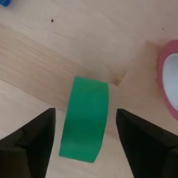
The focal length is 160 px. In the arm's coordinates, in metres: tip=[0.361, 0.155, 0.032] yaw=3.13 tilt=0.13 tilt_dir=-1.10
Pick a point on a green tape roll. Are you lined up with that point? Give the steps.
Green tape roll: pixel (85, 118)
Where the gripper would land: (88, 116)
Error right in the image ≈ -0.002 m
Error up in the image ≈ 0.006 m
Image right, in the arm's axes = (cos(yaw), sin(yaw)) = (cos(3.13), sin(3.13)) = (-1.000, 0.012)
Image up, in the arm's axes = (-sin(yaw), cos(yaw)) = (-0.012, -1.000)
Move = error right × image right + error up × image up = -0.002 × (-1.000, 0.012) + 0.006 × (-0.012, -1.000) = (0.002, -0.006) m
New position = tip + move = (0.361, 0.155) + (0.002, -0.006) = (0.363, 0.149) m
Distance to move = √(0.002² + (-0.006)²) = 0.006 m
Lined up (within 0.02 m)? 0.006 < 0.02, so yes
